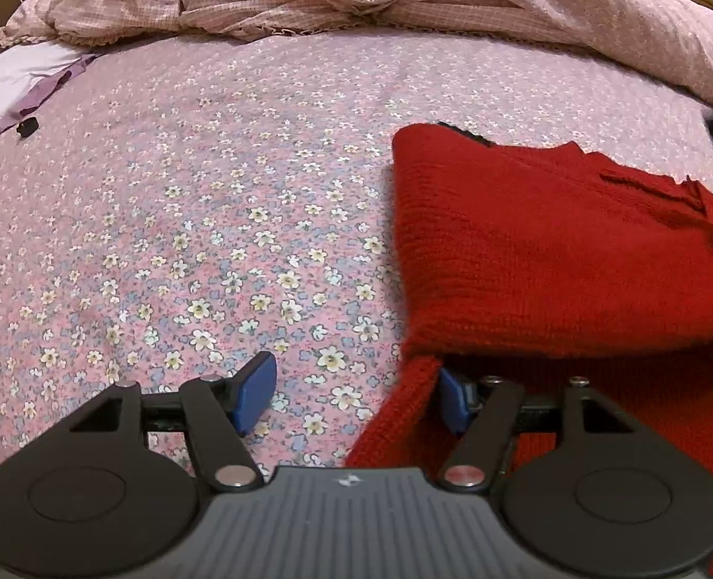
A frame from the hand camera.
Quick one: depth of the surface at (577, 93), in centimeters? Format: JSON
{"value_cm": 35.9}
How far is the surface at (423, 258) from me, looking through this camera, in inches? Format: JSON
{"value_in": 6.1}
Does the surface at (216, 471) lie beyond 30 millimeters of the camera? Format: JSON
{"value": true}
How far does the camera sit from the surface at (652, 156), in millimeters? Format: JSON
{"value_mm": 290}
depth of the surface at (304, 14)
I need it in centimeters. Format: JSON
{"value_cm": 43.5}
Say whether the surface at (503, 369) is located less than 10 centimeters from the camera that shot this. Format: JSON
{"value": false}
